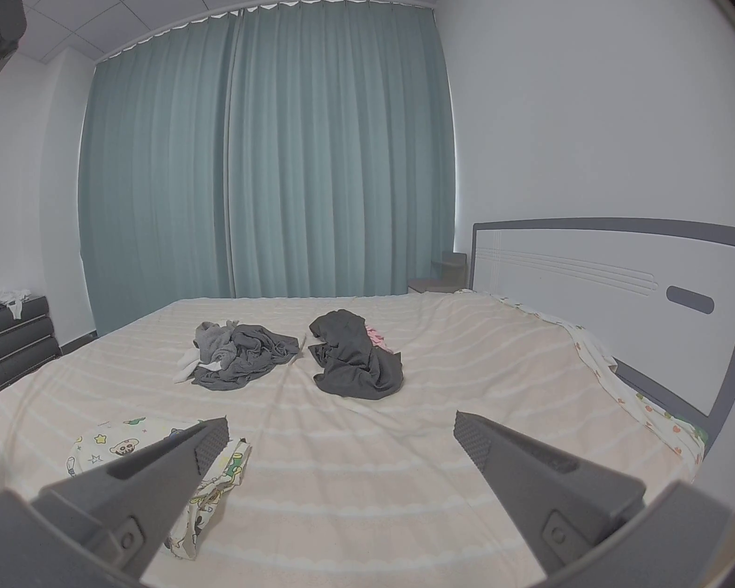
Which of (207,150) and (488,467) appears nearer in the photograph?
(488,467)

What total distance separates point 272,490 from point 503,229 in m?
1.411

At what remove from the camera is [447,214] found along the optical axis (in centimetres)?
180.8

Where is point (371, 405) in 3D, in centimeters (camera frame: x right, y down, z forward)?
(1.2, 23.9, 49.2)

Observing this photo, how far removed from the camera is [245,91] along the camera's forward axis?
1.336 m

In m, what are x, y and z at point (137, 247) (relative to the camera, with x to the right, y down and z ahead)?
(-1.877, -0.407, 1.441)

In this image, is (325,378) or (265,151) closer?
(325,378)

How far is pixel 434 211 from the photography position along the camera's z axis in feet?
5.938

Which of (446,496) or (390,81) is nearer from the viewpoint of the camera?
(446,496)

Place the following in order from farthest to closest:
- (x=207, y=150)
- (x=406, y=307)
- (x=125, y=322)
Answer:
(x=125, y=322), (x=207, y=150), (x=406, y=307)

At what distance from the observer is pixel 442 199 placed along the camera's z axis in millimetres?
1775

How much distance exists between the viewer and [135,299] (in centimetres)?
153.1

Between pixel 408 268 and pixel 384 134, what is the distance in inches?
39.81

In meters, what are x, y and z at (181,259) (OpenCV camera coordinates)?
(-1.433, -0.278, 1.542)

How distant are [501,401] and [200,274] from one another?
1961 mm

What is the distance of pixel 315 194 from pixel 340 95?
0.790 meters

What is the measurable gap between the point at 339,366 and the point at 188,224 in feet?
5.689

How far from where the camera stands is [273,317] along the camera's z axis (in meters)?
1.061

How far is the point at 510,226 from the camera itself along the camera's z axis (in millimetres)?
1146

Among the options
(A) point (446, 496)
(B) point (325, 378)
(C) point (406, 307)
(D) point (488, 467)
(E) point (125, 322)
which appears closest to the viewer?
(D) point (488, 467)

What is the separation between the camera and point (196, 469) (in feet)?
0.193

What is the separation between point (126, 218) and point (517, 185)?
2.763 meters

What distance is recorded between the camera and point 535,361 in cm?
55.7
